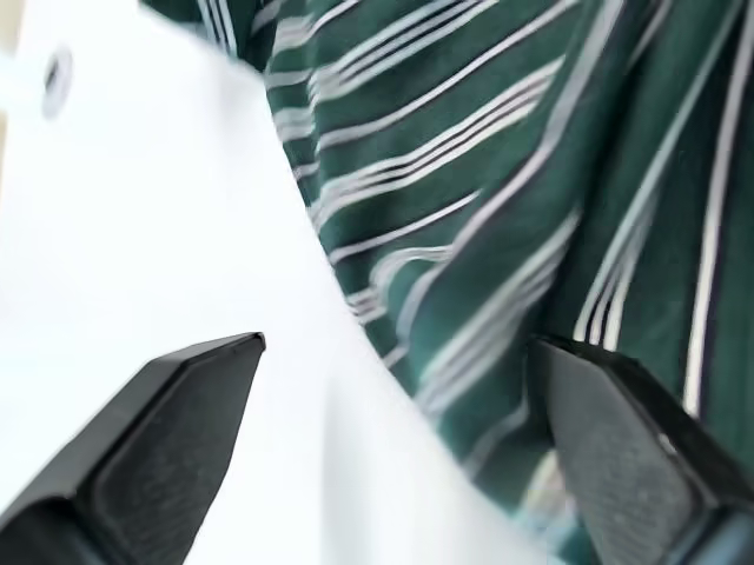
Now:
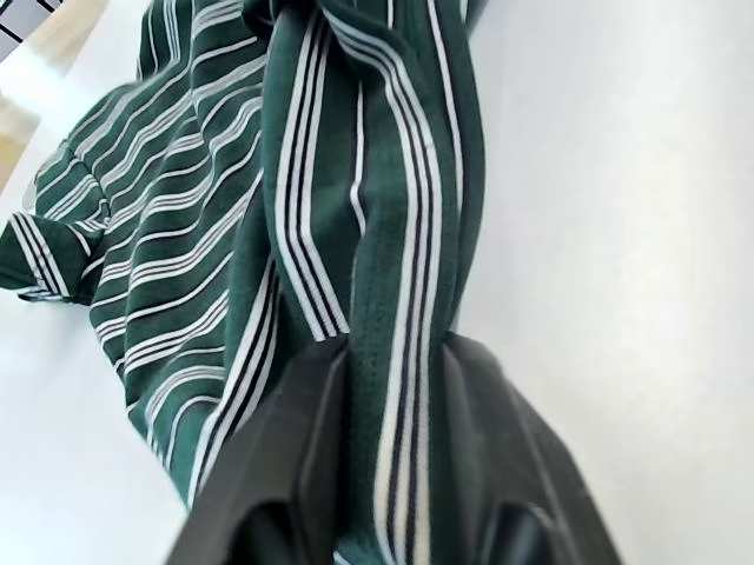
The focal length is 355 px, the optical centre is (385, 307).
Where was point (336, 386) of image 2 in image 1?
on the gripper
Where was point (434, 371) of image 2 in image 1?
moved
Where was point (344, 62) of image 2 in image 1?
out of view
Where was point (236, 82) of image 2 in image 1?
out of view
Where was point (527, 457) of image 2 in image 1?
on the gripper
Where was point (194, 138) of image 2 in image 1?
out of view
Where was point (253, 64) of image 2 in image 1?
out of view
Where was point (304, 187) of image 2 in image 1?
out of view
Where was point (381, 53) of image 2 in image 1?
out of view
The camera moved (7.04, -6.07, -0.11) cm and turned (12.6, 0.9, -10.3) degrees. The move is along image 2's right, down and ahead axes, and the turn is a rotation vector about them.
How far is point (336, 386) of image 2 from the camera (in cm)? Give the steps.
In image 1: it moves with the camera, so can't triangulate
Estimated depth ≈ 7.3 cm
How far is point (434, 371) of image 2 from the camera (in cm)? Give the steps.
In image 1: it moved, so can't triangulate
Estimated depth ≈ 8.0 cm
